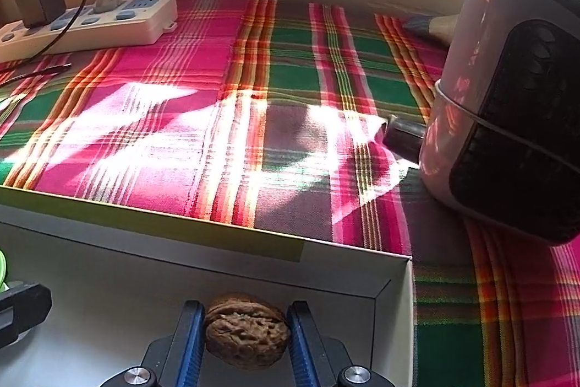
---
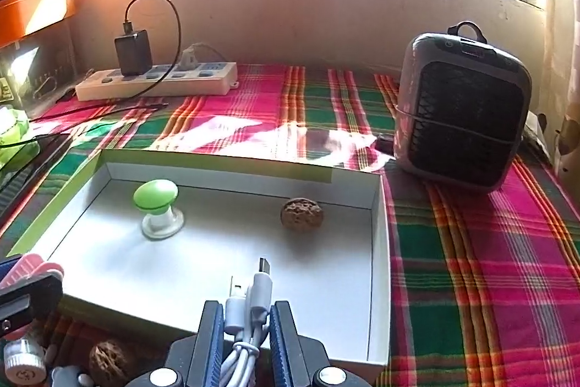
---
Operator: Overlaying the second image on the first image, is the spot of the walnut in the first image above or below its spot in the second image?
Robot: below
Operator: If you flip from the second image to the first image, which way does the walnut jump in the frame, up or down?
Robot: down
